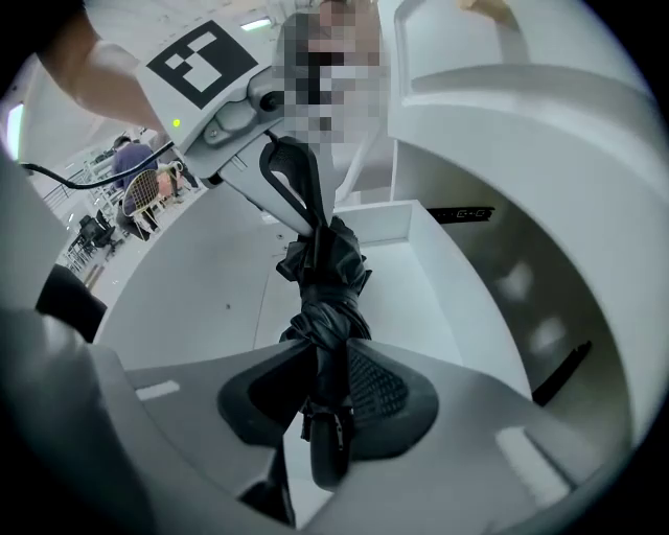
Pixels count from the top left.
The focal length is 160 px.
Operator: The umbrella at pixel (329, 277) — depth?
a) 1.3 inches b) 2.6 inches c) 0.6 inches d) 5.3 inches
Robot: d) 5.3 inches
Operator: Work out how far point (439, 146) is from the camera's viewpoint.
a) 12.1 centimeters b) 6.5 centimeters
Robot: a) 12.1 centimeters
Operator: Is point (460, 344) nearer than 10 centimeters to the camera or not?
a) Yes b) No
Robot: b) No
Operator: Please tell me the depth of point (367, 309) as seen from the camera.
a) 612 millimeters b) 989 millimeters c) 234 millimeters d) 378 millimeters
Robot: c) 234 millimeters
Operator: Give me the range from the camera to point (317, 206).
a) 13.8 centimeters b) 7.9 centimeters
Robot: a) 13.8 centimeters
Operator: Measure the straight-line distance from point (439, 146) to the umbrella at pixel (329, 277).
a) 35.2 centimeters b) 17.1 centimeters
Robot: b) 17.1 centimeters
